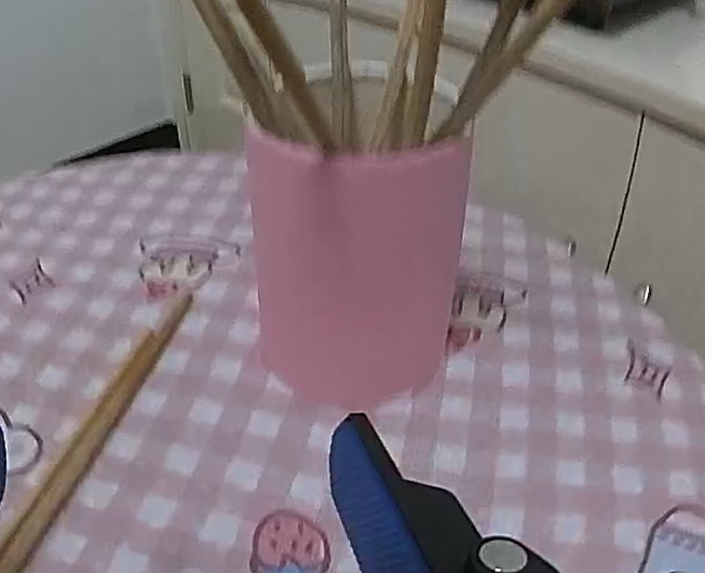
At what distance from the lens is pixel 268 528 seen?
0.215 metres

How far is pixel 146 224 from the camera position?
1.168 ft

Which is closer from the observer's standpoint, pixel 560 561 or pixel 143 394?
pixel 560 561

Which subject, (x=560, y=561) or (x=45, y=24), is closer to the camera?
(x=560, y=561)

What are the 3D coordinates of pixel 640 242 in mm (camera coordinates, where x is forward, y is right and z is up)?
(430, 201, 27)

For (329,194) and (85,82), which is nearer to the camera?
(329,194)

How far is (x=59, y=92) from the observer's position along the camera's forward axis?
5.062 ft

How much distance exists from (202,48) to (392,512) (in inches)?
64.80

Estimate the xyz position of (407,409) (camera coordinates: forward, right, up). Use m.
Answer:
(0.261, 0.023, -0.048)

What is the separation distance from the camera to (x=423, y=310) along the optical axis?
0.242 m

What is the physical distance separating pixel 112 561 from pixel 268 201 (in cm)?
13.1

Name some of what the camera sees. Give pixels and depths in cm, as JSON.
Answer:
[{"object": "pink cup", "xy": [356, 268], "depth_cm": 21.9}]

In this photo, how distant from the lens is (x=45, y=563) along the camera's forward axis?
193 mm

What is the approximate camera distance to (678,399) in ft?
0.864

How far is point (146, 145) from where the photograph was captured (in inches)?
70.53

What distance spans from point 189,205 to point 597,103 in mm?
270

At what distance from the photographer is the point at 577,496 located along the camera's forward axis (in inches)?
8.96

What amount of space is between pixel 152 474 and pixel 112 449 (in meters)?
0.020
